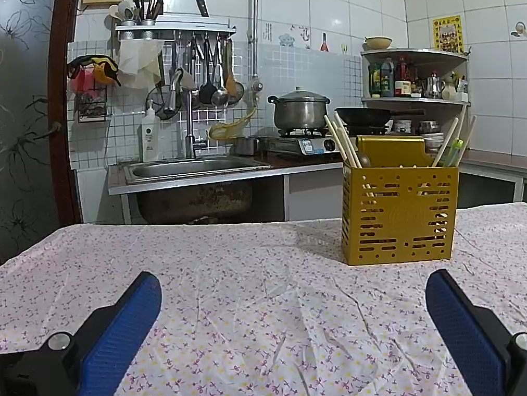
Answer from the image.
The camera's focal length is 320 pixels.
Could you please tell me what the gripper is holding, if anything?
The gripper isn't holding anything.

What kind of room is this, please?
A home kitchen.

Width across the pot seen at (300, 110), please. I need it in m.
0.232 meters, roughly.

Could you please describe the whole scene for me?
A table with a floral-patterned cover fills the foreground, and a yellow slotted container with light-coloured sticks poking out stands on it towards the right. Behind it is a counter with a metal sink and a stove with a lidded pot on top. Utensils hang from a rack on the white tiled wall, and corner shelves hold bottles and other kitchen items.

